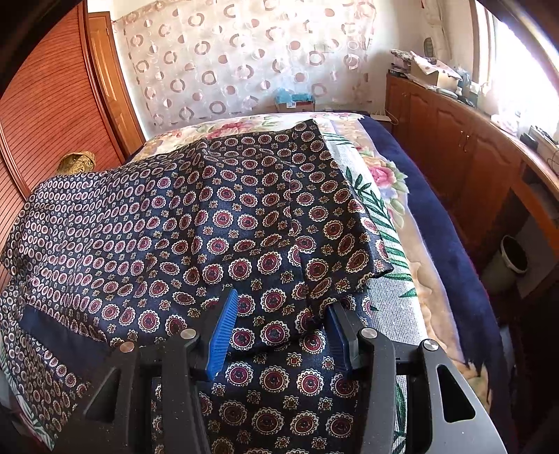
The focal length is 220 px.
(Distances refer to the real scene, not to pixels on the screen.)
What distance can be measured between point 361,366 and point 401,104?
6.169ft

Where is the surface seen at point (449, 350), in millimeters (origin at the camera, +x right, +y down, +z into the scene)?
(371, 241, 314)

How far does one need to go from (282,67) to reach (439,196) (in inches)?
60.87

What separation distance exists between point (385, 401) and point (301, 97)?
1903 mm

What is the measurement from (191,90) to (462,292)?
2245mm

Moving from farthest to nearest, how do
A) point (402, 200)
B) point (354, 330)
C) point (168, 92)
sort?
1. point (168, 92)
2. point (402, 200)
3. point (354, 330)

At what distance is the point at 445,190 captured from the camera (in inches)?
39.13

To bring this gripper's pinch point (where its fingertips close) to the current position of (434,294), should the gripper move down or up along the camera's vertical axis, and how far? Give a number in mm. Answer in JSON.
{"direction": "down", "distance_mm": 94}

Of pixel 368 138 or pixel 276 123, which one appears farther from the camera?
pixel 276 123

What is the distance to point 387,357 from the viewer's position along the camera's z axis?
0.061m

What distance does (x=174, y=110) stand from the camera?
167.7 centimetres

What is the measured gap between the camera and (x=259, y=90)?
157.1 centimetres

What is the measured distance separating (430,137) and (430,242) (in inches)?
39.81

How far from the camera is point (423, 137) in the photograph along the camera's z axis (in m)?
1.119

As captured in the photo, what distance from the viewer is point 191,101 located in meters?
1.622

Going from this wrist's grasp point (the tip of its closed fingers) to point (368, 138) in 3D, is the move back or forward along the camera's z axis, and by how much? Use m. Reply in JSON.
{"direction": "forward", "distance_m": 0.776}

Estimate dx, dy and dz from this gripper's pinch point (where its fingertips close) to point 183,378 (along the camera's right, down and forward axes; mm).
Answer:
(-30, 7, -76)

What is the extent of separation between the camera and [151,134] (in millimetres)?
1848

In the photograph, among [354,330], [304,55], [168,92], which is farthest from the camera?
[168,92]

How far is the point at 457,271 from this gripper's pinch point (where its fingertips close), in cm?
55.3

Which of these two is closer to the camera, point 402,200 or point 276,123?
point 402,200

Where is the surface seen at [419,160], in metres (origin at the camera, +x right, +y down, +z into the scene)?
(0.995, -0.552, 1.229)

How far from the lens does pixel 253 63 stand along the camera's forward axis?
137.5 cm

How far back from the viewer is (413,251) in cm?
48.7

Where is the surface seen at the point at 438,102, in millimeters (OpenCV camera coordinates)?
(951, -805, 832)

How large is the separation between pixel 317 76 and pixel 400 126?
796 millimetres

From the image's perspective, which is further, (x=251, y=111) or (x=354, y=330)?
(x=251, y=111)
